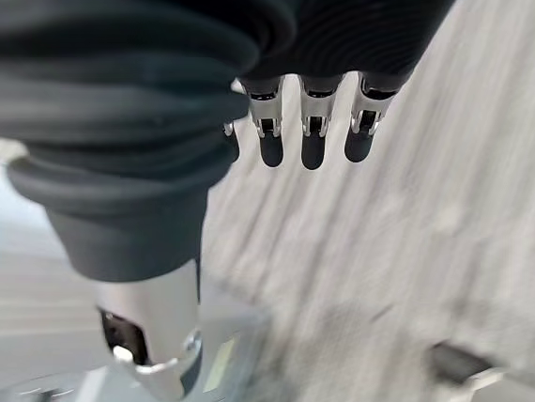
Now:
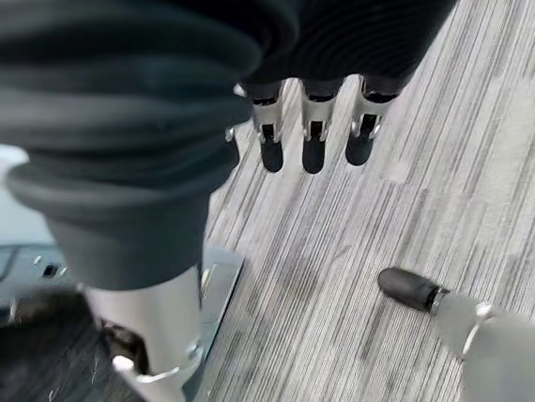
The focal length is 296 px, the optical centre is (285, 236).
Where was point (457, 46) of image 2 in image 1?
[513, 65]
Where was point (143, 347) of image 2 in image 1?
on the gripper
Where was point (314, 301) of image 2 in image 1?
[352, 369]
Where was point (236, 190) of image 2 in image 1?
[256, 232]
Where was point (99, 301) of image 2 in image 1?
on the gripper
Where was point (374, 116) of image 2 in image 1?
on the gripper
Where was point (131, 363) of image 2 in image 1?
on the gripper
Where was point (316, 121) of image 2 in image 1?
on the gripper
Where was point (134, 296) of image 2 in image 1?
on the gripper
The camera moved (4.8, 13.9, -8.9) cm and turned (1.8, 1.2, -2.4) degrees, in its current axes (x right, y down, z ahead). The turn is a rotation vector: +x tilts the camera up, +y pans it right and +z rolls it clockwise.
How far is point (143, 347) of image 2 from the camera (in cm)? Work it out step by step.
In image 1: it moves with the camera, so can't triangulate
Depth ≈ 7.2 cm
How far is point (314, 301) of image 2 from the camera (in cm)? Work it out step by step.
In image 1: (352, 369)
Lens distortion: small
Without the rotation = (352, 369) rotated by (-1.8, -1.2, 2.4) degrees = (341, 382)
Disparity in y = 382 − 301 = 81 px
Pixels from centre = 382 − 236 = 146 px
Depth = (focal length × move down − pixels from centre × move ahead) / disparity = (296 × 13.9 − 146 × (-8.9)) / 81 = (4114.4 − (-1299.4)) / 81 = 5413.8 / 81 = 66.8 cm
